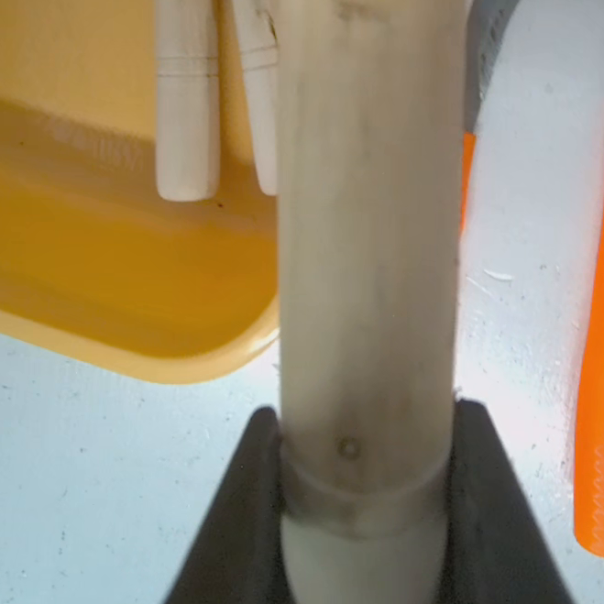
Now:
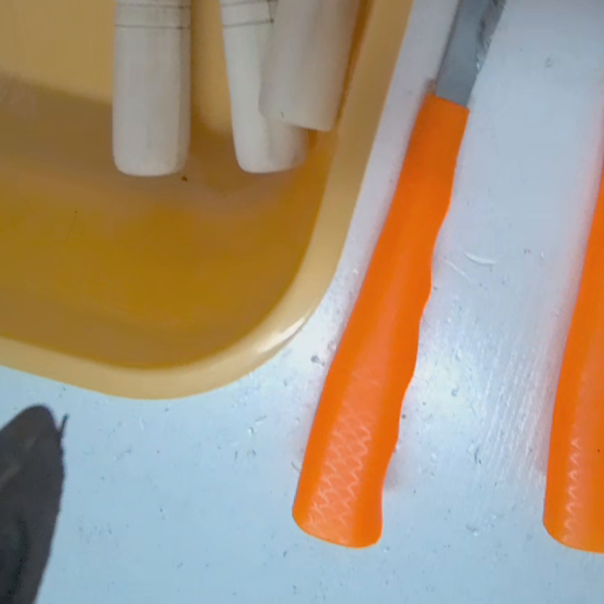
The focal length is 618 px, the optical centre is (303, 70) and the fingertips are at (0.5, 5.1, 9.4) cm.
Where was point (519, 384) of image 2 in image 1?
[547, 396]
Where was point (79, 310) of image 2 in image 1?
[126, 313]
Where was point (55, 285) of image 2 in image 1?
[110, 293]
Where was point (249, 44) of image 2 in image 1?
[264, 85]
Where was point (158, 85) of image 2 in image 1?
[190, 124]
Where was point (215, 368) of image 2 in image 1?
[223, 358]
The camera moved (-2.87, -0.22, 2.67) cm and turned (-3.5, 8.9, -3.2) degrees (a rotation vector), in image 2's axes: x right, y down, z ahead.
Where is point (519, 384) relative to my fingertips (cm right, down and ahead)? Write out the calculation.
Same point in image 1: (547, 396)
Lens distortion: small
Corrected for the turn = (547, 396) rotated by (3.5, -8.9, 3.2) degrees = (420, 346)
Disparity in x = 420 - 519 = -99 px
Pixels from centre = 420 - 303 = 117 px
Depth = (focal length · move right - pixels from centre · move ahead) / disparity = (618 · (-2.87) - 117 · 2.67) / (-99) = (-1773.66 - 312.39) / (-99) = -2086.05 / (-99) = 21.1 cm
Right of the camera ≈ 7.3 cm
Down from the camera ≈ 9.9 cm
Offset = (right, down, depth) - fingertips = (7.3, 9.9, 21.1) - (0.5, 5.1, 9.4) = (6.8, 4.8, 11.7) cm
Between the fingers? no
